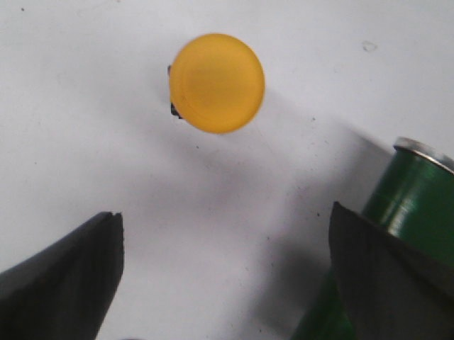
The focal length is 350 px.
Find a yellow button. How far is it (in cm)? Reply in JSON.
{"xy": [216, 78], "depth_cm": 13.7}
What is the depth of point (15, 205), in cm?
20.6
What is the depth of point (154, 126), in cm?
21.0
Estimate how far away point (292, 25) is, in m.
0.214
